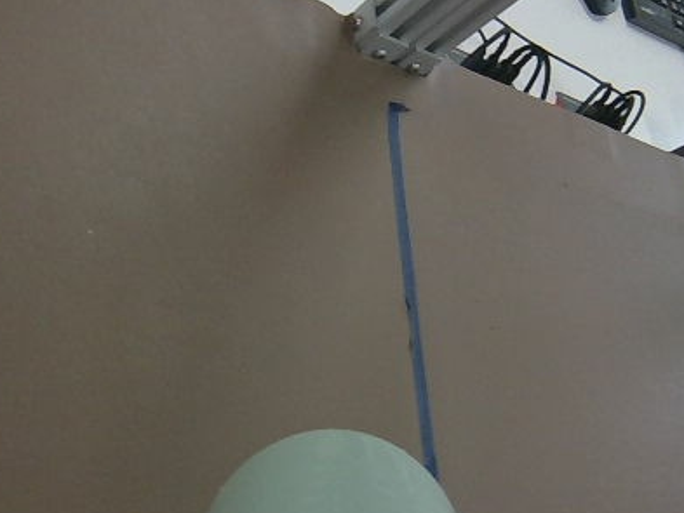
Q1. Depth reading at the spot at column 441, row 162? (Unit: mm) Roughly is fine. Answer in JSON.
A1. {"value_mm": 583}

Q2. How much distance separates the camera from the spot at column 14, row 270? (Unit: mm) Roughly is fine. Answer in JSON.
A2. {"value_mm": 360}

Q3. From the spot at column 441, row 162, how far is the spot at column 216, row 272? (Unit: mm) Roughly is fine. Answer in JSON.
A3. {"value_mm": 218}

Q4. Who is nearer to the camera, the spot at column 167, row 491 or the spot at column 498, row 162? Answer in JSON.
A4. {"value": "spot at column 167, row 491"}

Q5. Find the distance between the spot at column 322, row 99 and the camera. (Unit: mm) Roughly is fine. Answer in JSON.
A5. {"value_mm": 529}

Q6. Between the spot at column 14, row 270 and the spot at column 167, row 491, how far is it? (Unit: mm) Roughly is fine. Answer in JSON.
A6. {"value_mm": 124}

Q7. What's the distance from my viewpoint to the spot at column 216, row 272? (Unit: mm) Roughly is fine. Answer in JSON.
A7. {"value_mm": 430}

